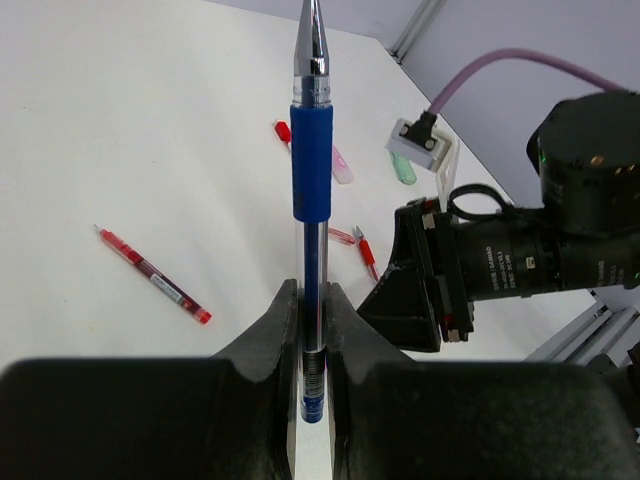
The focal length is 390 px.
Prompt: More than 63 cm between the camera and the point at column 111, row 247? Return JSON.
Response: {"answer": false}

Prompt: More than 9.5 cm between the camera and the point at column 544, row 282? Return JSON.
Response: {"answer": true}

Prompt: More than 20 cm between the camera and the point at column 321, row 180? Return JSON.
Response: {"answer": false}

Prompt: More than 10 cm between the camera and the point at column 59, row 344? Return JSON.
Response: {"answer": true}

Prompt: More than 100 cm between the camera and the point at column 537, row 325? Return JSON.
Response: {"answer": false}

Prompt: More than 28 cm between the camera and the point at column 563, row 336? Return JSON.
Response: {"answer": true}

